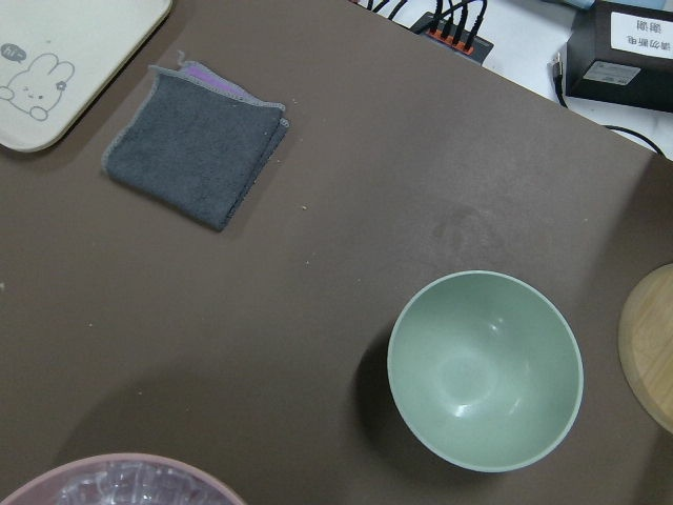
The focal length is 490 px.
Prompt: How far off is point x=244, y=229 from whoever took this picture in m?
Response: The depth is 0.417m.

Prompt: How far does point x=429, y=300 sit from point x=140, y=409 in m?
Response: It comes to 0.235m.

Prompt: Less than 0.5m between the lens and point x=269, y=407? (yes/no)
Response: Yes

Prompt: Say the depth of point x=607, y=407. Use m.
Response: I'd estimate 0.381m.

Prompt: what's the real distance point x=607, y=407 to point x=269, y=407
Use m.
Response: Estimated: 0.264m.

